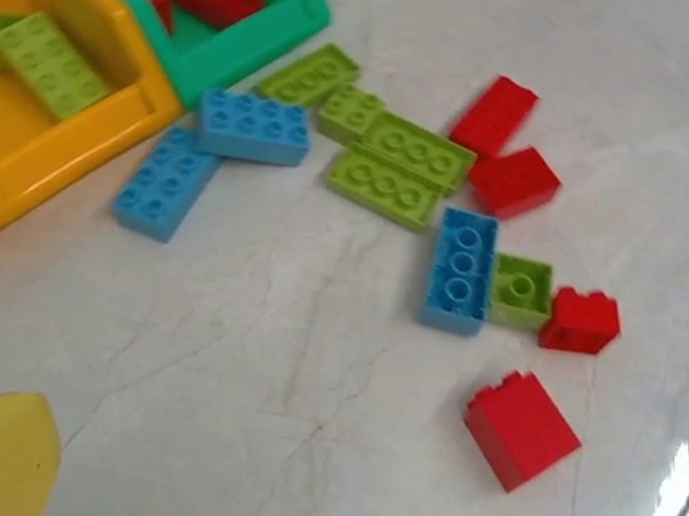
**If the camera image were accidentally flipped horizontally twice, which side of the gripper would the small blue lego seen at x=466, y=247 be on, left or right?**
Right.

**Splitting the picture with one vertical line so the small blue lego seen at x=466, y=247 and the lime green brick seen at x=38, y=49 land on different sides, which side gets the lime green brick seen at x=38, y=49: left or right?**
Left.

**To find the lime green brick seen at x=38, y=49 in a copy of this photo rotated 180 degrees, should you look on the left or right?**
Right.

